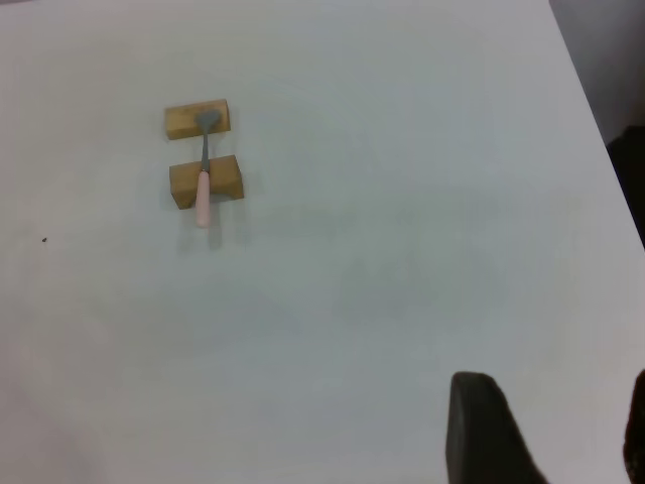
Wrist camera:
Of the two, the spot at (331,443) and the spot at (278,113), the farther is the spot at (278,113).
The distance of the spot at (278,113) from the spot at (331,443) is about 33.2 centimeters.
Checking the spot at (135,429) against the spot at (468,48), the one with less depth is the spot at (135,429).
